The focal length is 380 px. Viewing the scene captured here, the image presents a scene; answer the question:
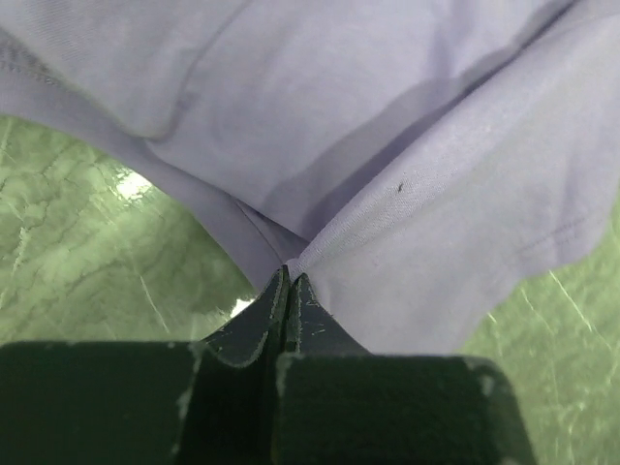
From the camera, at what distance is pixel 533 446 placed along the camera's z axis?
261 millimetres

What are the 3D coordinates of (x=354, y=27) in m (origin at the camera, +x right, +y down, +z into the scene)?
(0.021, -0.095, 0.172)

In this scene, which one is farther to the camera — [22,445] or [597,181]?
[597,181]

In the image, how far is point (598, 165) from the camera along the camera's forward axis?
21.5cm

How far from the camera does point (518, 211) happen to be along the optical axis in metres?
0.212

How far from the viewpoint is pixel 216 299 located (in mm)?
183

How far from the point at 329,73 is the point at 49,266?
0.151 m

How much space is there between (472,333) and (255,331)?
18.3 centimetres

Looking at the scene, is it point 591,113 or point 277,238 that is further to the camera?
point 591,113

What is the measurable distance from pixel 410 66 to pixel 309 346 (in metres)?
0.156

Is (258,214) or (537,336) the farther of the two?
(537,336)

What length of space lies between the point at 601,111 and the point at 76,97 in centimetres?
26.1

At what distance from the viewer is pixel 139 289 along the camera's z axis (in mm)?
173

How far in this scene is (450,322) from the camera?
0.708ft

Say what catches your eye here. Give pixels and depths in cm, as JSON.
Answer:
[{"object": "lavender cloth", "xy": [407, 174], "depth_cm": 17.5}]

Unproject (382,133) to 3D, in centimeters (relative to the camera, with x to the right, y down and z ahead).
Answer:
(3.6, -5.0, 18.6)

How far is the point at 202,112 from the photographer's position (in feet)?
0.537

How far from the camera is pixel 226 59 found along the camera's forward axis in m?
0.162
